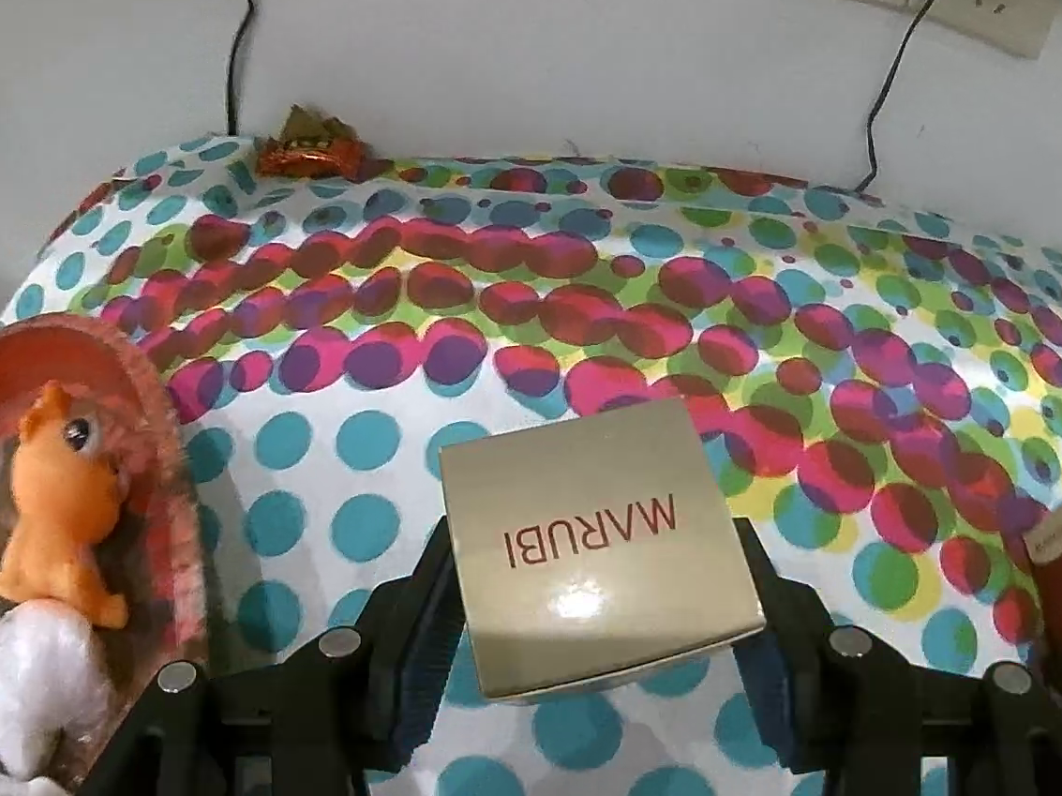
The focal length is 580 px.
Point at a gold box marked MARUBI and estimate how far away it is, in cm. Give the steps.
Location: (599, 546)
Edges: (457, 577), (732, 516)
Size in pixels = sqrt((732 - 457)**2 + (577 - 516)**2) = 282 px
Real size ~ 4.3 cm
Distance from the camera = focal length * real size / size in pixels = 580 * 4.3 / 282 = 8.8 cm
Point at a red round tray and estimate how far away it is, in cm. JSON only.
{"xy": [163, 405], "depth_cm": 15.0}
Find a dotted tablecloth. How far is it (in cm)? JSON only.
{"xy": [505, 330], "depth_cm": 22.3}
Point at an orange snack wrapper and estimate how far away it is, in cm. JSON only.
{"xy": [313, 154], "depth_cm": 28.0}
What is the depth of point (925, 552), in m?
0.17
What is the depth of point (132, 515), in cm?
16.3
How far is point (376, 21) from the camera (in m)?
0.24
